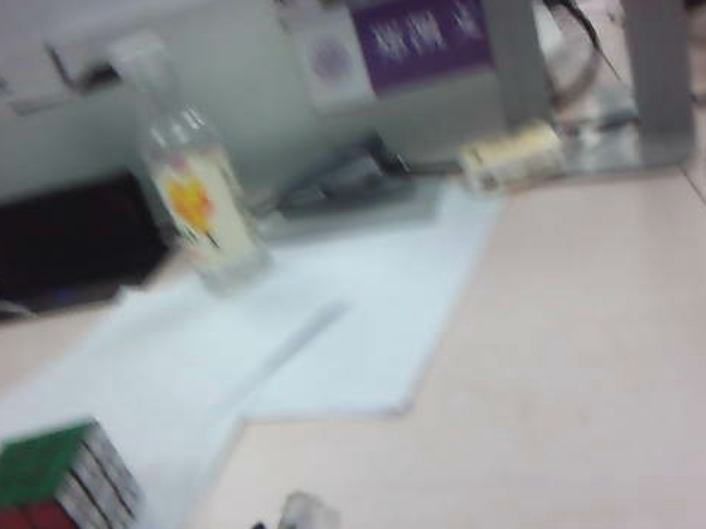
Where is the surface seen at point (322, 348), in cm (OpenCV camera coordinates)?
(-2.1, 5.7, 45.7)

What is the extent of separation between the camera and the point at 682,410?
0.322m

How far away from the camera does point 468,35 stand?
60.2 centimetres

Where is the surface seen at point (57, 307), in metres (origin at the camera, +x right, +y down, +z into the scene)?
(-0.290, 0.042, 0.662)

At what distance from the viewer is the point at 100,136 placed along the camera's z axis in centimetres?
71.8

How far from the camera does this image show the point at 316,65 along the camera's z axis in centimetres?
63.8

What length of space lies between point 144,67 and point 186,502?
320 mm

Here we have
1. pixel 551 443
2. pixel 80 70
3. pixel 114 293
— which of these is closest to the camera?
pixel 551 443

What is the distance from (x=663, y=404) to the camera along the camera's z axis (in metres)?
0.329

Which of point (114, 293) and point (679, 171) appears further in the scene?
point (114, 293)

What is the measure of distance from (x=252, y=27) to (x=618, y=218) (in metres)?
0.472

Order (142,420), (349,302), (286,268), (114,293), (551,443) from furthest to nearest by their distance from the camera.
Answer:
(114,293) > (286,268) > (349,302) > (142,420) > (551,443)

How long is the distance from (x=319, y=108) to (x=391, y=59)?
0.277 ft

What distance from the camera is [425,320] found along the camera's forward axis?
0.449 metres

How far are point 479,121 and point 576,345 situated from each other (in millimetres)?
312

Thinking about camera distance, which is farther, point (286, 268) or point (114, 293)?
point (114, 293)

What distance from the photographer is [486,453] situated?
0.334 meters

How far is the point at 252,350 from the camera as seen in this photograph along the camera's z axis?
481 mm

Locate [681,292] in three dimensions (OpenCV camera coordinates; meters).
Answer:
(0.189, 0.016, 0.398)

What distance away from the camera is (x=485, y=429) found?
1.141 feet

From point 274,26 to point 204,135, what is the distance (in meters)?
0.155

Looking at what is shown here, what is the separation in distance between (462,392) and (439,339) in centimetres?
5.5

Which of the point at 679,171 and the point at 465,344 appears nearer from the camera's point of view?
the point at 465,344
